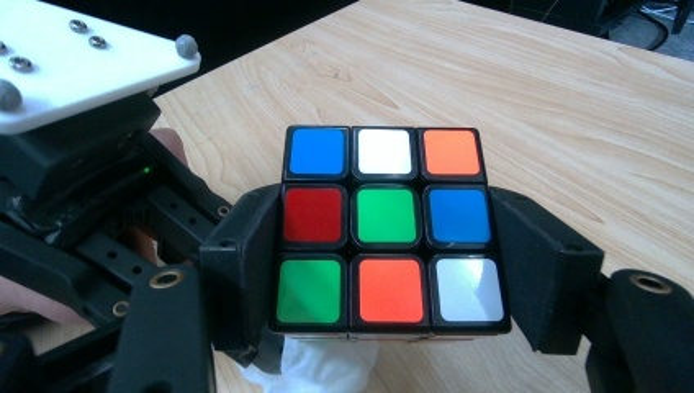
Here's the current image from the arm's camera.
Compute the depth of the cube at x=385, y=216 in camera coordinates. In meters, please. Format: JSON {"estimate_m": 0.081}
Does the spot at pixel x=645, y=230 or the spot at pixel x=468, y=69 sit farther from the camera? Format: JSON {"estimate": "spot at pixel x=468, y=69"}
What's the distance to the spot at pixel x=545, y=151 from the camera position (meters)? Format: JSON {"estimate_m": 0.251}
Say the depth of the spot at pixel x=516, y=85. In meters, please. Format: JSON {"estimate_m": 0.306}
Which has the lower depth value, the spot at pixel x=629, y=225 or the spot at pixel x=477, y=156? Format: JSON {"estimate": "spot at pixel x=477, y=156"}
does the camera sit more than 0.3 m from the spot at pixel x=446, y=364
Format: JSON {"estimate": false}
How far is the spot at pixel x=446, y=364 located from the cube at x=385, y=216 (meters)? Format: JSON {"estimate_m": 0.126}
